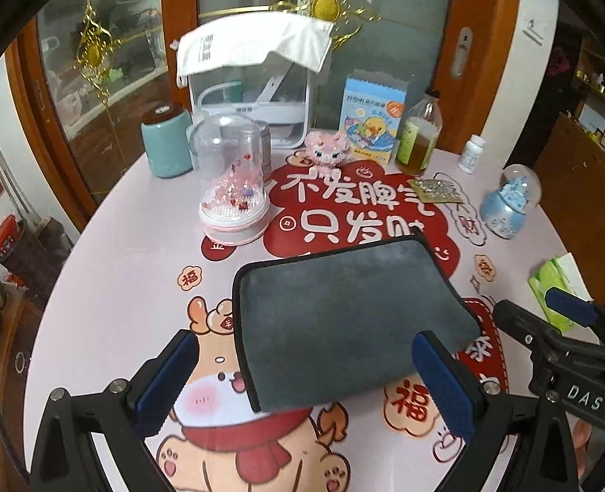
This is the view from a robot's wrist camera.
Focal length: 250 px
Of the point at (327, 145) and the grey towel at (345, 315), which sits deeper in the scene?
My answer is the point at (327, 145).
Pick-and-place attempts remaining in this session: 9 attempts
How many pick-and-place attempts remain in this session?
9 attempts
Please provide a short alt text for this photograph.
Household items and ornaments stand on a pale pink tabletop decorated with cartoon artwork and Chinese characters.
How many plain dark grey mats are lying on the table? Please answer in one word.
One
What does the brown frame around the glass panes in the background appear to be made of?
It appears to be wood.
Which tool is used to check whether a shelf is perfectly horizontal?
A spirit level
